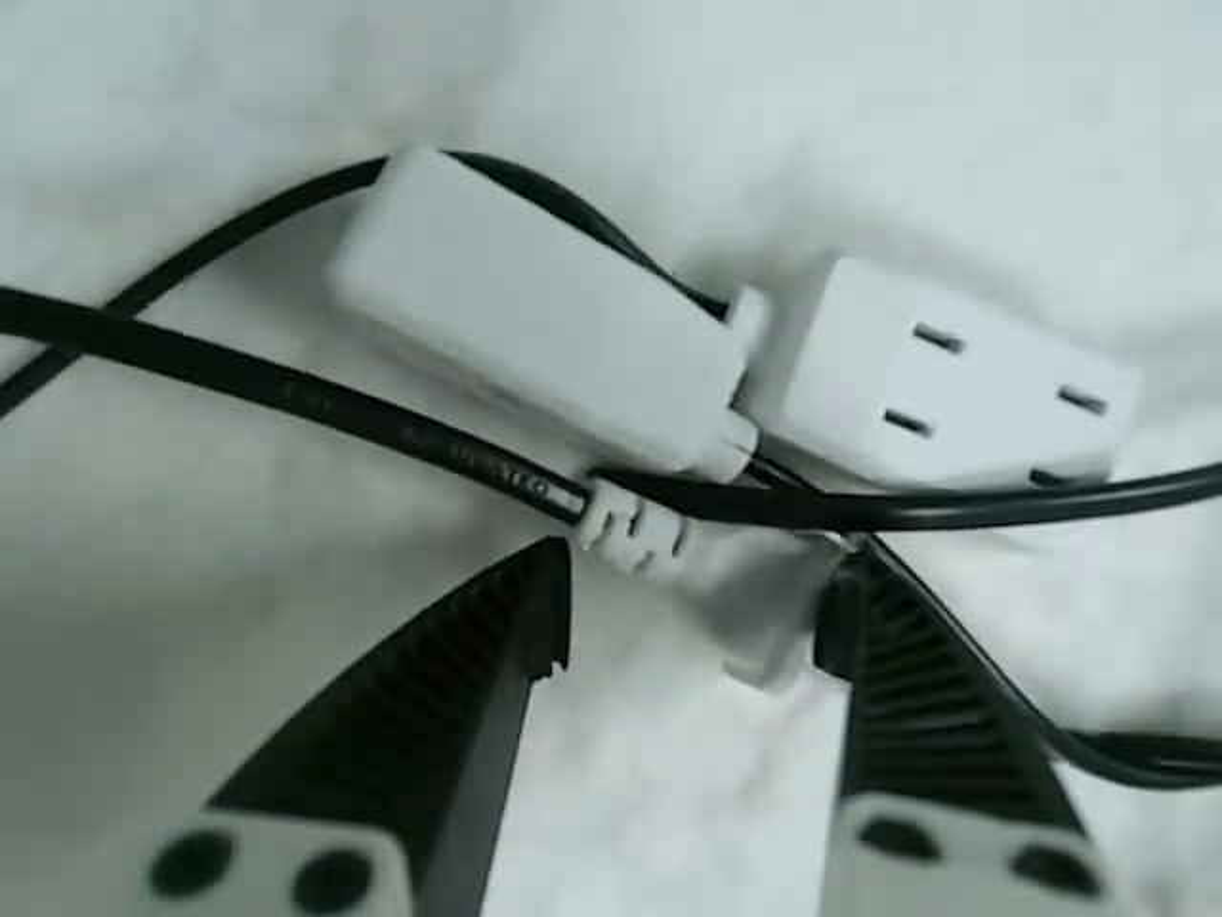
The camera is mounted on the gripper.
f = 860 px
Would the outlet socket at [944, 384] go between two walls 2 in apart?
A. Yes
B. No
A
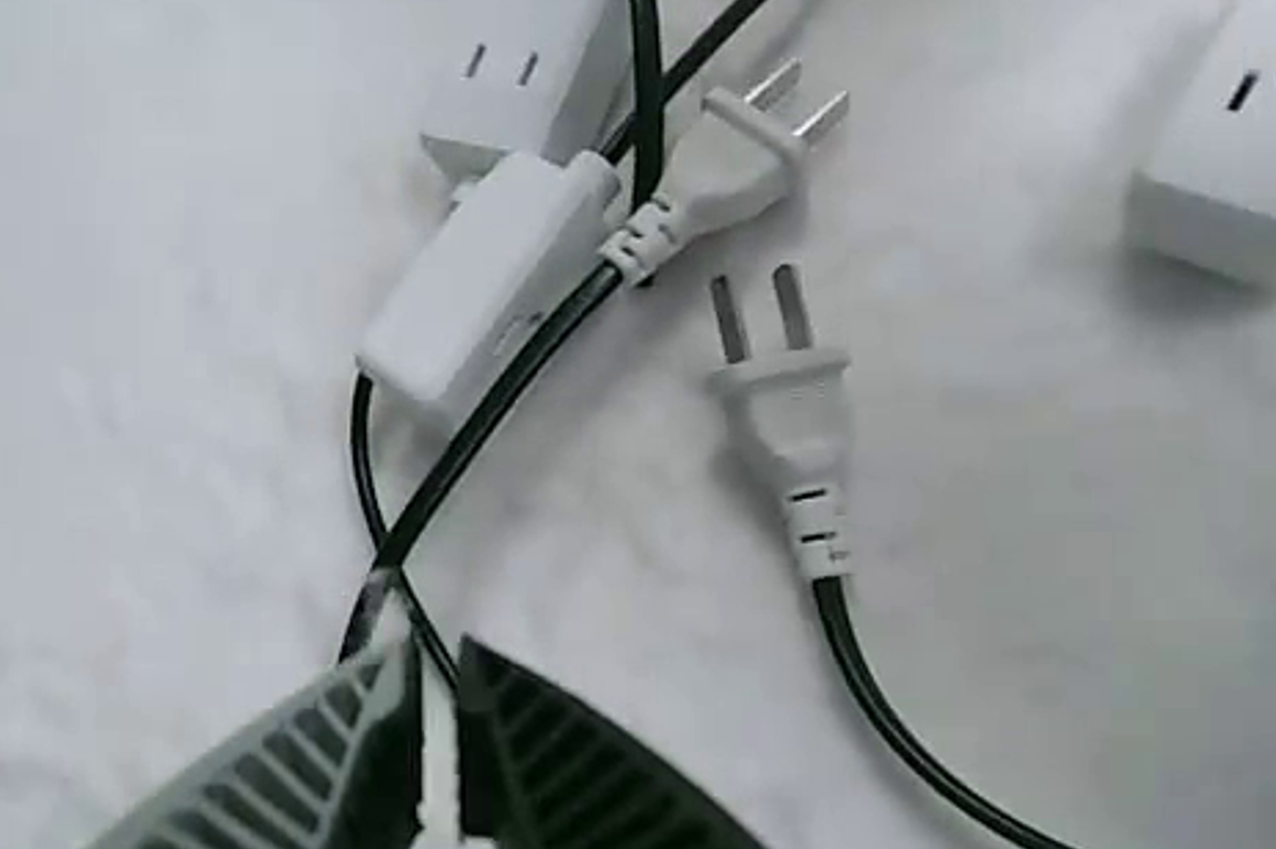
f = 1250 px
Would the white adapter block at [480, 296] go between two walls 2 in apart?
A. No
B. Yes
B
